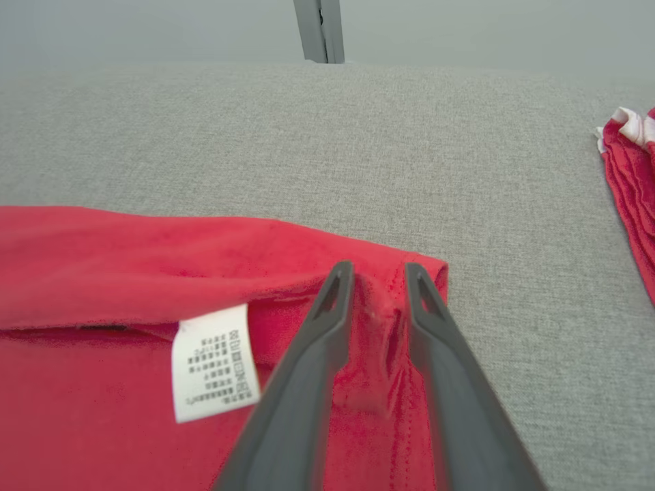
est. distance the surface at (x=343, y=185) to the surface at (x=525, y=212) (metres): 0.107
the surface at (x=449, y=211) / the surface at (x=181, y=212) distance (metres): 0.157
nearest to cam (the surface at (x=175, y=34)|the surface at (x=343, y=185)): surface at (x=343, y=185)
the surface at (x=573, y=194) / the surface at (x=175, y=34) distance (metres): 0.721
